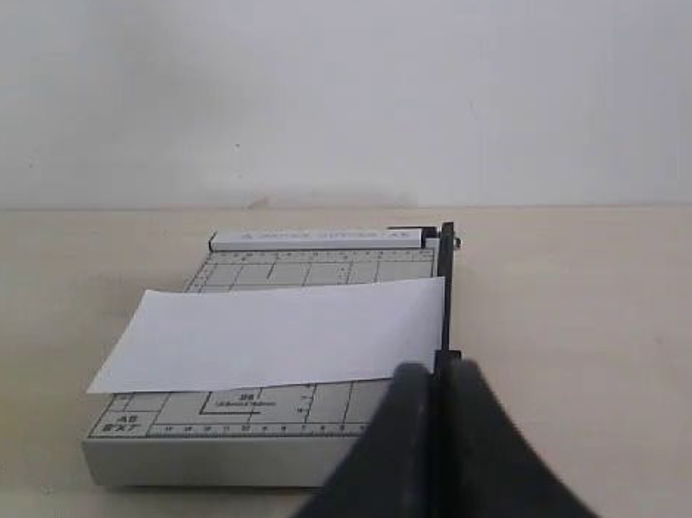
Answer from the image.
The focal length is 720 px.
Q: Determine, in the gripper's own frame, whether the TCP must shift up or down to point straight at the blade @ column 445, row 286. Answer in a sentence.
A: Move down.
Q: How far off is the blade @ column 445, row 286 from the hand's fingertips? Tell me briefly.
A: 383mm.
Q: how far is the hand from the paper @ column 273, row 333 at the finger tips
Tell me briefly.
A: Around 359mm, I'd say.
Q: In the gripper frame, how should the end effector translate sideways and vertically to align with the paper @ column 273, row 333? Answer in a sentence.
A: You'd move 101mm to the left and 158mm down.
